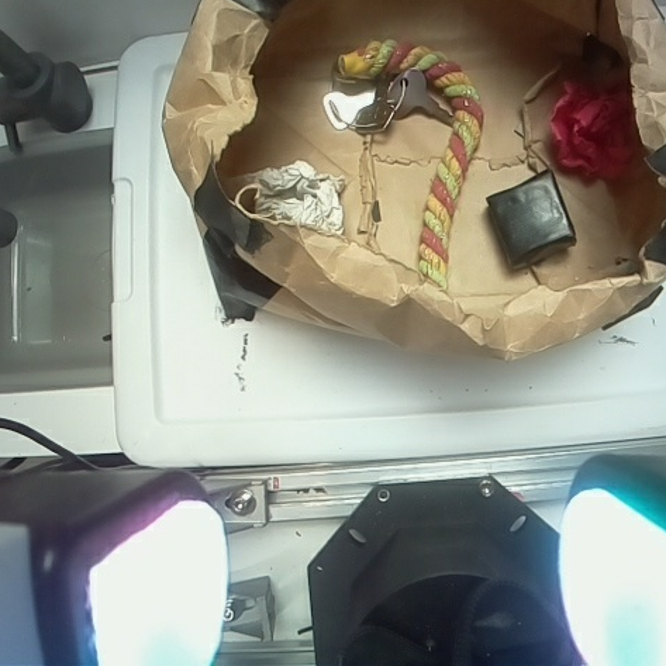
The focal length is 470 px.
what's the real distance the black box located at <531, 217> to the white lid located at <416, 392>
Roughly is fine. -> That's roughly 12 cm.
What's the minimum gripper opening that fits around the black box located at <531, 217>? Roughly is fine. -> I'd say 4 cm.
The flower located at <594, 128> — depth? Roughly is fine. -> It's roughly 25 cm from the lens.
